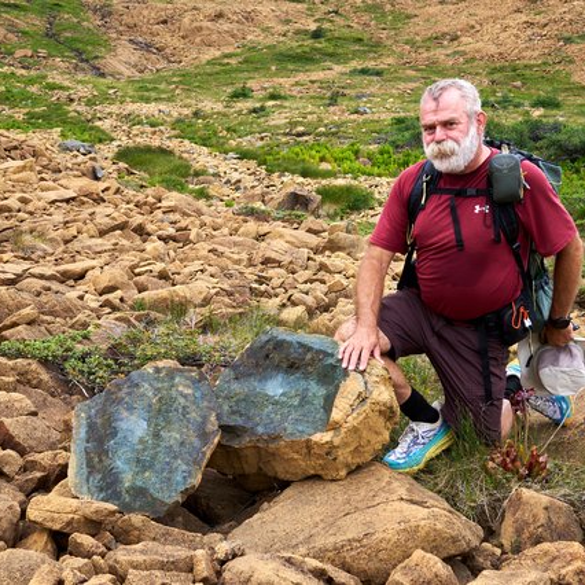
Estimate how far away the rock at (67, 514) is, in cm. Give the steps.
Edge pixels: (29, 501), (117, 517)
Physical span ≈ 30.6 cm
Span in pixels = √((117 - 29)² + (517 - 501)²) = 89 px
Focal length ≈ 940 px
Distance from the camera = focal length × physical span / span in pixels = 940 × 30.6 / 89 = 323.2 cm
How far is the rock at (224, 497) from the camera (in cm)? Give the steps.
Edge pixels: (204, 471), (253, 504)
Physical span ≈ 24.4 cm
Span in pixels = √((253 - 204)² + (504 - 471)²) = 59 px
Distance from the camera = focal length × physical span / span in pixels = 940 × 24.4 / 59 = 388.7 cm
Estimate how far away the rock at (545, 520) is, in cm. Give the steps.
Edge pixels: (498, 530), (583, 530)
Physical span ≈ 30.7 cm
Span in pixels = 583 - 498 = 85 px
Distance from the camera = focal length × physical span / span in pixels = 940 × 30.7 / 85 = 339.5 cm
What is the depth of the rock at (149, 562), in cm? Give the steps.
Edge pixels: (106, 563), (193, 556)
Physical span ≈ 26.7 cm
Span in pixels = √((193 - 106)² + (563 - 556)²) = 87 px
Distance from the camera = focal length × physical span / span in pixels = 940 × 26.7 / 87 = 288.5 cm
